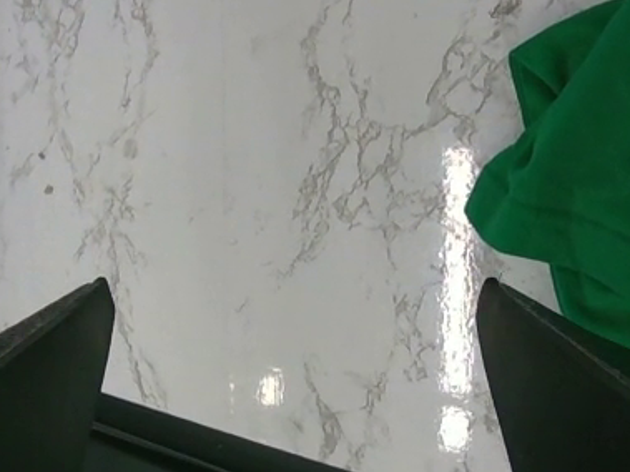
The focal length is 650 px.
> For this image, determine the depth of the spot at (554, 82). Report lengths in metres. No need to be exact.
0.26 m
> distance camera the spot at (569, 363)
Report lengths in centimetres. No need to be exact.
10 cm
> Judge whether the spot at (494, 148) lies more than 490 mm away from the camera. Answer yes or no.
no
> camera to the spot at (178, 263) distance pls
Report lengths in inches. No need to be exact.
16 in
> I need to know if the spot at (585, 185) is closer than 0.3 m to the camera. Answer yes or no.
yes
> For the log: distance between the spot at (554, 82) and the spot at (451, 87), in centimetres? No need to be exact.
5 cm
